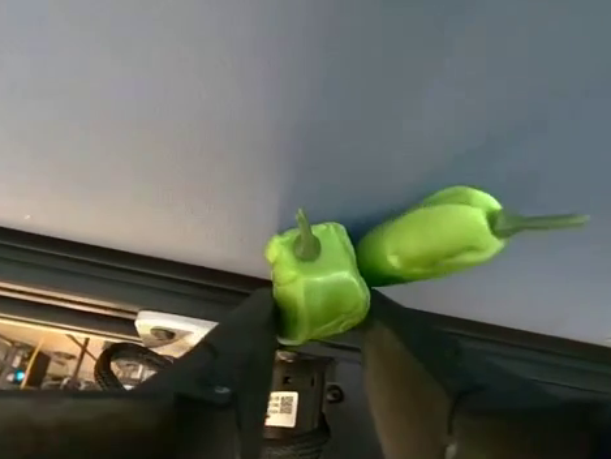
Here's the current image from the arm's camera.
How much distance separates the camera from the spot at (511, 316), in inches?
roughly 6.4 inches
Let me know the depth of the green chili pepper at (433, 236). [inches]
roughly 3.7 inches
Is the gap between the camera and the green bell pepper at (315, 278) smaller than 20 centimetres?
yep
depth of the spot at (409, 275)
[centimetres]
roughly 10.0 centimetres
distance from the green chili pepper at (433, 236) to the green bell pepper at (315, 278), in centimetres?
roughly 2.7 centimetres
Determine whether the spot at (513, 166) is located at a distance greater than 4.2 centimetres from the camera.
yep
